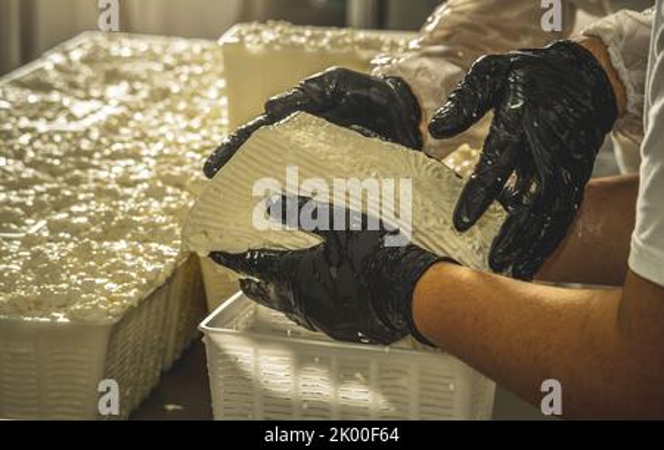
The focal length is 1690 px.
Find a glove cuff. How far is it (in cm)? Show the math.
Location: (399, 286)
Opposite edges: (394, 331), (402, 247)
Apparent size = sqrt((402 - 394)^2 + (331 - 247)^2) = 84 px
Real size ≈ 6.7 cm
Depth = focal length * real size / apparent size = 1690 * 6.7 / 84 = 134.8 cm
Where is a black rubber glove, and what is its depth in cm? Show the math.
Location: (530, 145)
Opposite edges: (512, 275), (551, 45)
Apparent size = sqrt((551 - 512)^2 + (275 - 45)^2) = 233 px
Real size ≈ 18.4 cm
Depth = focal length * real size / apparent size = 1690 * 18.4 / 233 = 133.5 cm
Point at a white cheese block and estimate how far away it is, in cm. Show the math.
Location: (331, 165)
Opposite edges: (210, 183), (502, 210)
Apparent size = sqrt((502 - 210)^2 + (210 - 183)^2) = 293 px
Real size ≈ 24.3 cm
Depth = focal length * real size / apparent size = 1690 * 24.3 / 293 = 140.2 cm
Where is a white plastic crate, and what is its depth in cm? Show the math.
Location: (328, 372)
Opposite edges: (207, 351), (493, 396)
Apparent size = sqrt((493 - 207)^2 + (396 - 351)^2) = 290 px
Real size ≈ 24.2 cm
Depth = focal length * real size / apparent size = 1690 * 24.2 / 290 = 141.0 cm
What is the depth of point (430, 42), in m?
1.646
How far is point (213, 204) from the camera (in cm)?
140.6
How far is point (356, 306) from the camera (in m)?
1.354
